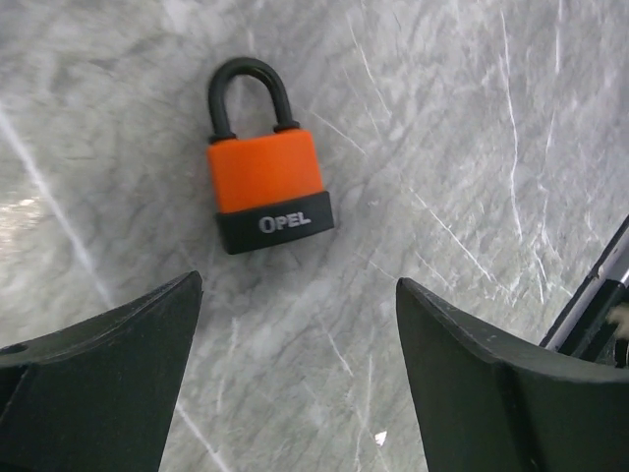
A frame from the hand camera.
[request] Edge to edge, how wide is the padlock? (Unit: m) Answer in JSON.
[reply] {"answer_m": 0.041}
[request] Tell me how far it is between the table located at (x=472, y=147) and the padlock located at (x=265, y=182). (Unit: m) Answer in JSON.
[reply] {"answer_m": 0.130}
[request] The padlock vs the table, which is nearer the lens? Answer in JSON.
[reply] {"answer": "padlock"}
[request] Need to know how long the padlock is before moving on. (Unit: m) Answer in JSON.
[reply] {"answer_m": 0.072}
